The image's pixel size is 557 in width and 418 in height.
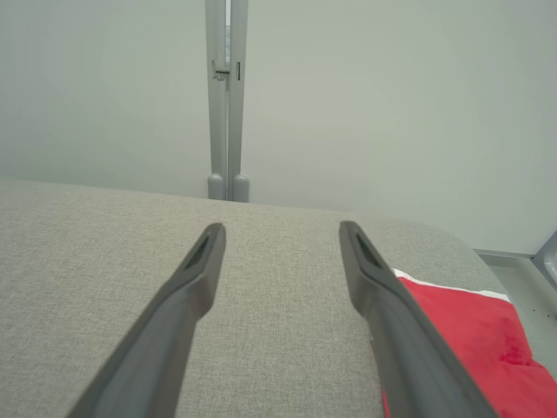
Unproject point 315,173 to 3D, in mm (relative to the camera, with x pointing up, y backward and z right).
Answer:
(85, -692, 90)

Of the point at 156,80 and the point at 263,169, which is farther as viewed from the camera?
the point at 263,169

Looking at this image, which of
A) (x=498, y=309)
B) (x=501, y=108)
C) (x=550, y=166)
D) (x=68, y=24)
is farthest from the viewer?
(x=550, y=166)

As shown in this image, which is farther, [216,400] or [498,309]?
[498,309]

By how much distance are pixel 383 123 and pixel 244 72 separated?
311 mm

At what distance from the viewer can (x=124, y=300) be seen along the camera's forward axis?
249mm

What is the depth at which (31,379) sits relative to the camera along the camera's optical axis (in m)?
0.190

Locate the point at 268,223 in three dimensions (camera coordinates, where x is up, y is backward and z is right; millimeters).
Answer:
(-19, -376, -13)

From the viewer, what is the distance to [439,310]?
0.242 metres

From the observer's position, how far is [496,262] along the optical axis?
0.865 metres

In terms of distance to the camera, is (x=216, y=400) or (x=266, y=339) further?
(x=266, y=339)

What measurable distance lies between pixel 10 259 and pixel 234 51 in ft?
1.580

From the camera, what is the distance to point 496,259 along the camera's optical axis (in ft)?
2.827

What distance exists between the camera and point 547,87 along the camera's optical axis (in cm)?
56.2

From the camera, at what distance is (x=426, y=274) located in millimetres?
337

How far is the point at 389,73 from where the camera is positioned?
21.94 inches

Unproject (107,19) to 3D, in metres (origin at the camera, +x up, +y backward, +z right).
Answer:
(0.346, -0.497, -0.312)

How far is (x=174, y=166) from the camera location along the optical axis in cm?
67.7

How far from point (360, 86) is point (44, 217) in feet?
1.860

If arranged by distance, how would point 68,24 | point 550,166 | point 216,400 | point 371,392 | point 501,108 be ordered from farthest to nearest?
1. point 550,166
2. point 501,108
3. point 68,24
4. point 371,392
5. point 216,400

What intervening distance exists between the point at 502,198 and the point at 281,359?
755 millimetres

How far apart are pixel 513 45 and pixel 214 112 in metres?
0.591

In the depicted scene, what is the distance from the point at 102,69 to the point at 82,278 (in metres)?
0.477
